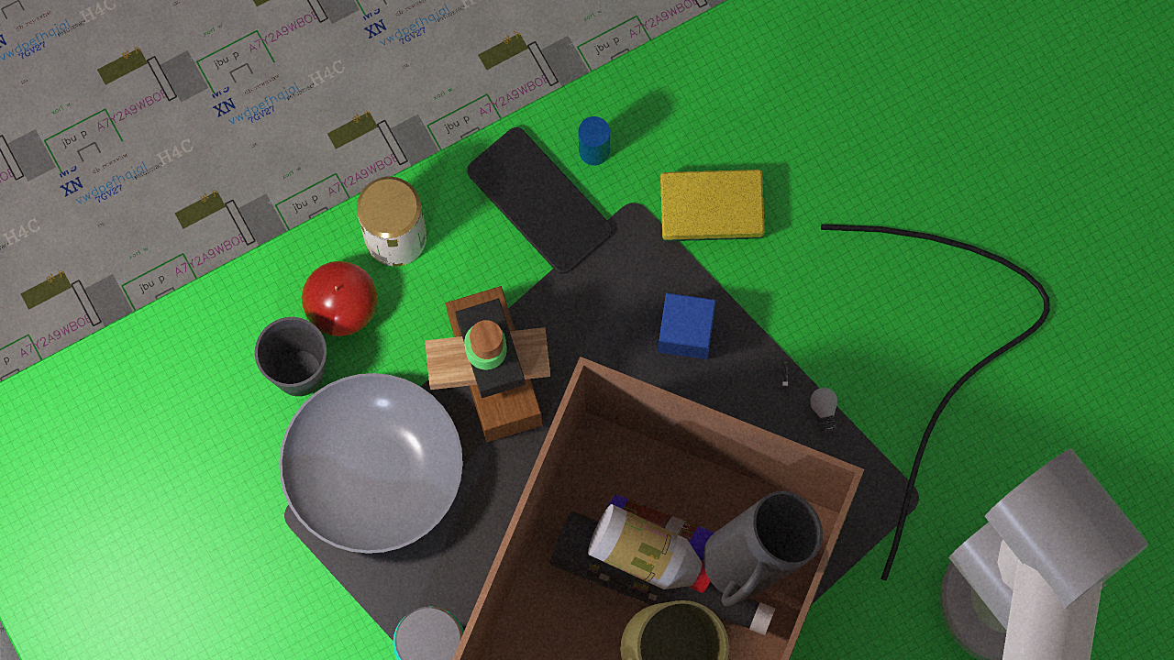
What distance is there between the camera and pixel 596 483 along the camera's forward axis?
347.5 cm

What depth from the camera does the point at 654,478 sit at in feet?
11.405

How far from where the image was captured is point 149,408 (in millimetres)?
3503

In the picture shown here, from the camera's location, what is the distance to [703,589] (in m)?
3.307

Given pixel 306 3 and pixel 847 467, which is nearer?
pixel 847 467

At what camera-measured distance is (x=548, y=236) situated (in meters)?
3.534

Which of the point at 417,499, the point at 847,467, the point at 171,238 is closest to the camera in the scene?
the point at 847,467

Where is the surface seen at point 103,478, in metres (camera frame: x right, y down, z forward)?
(-0.506, 0.156, 3.485)

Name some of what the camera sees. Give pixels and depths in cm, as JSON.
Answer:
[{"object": "cube", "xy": [686, 325], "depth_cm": 346.4}]

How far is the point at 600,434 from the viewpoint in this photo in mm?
3488

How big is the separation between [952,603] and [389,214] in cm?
70.1

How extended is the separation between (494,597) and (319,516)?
24.3 cm

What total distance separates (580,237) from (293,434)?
0.370 metres

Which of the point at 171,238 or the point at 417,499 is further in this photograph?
the point at 171,238

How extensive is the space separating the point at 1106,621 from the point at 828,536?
299 mm

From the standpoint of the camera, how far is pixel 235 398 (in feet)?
11.498

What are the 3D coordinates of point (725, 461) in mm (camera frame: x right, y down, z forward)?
(144, 136, 3446)

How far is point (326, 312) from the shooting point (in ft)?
11.345
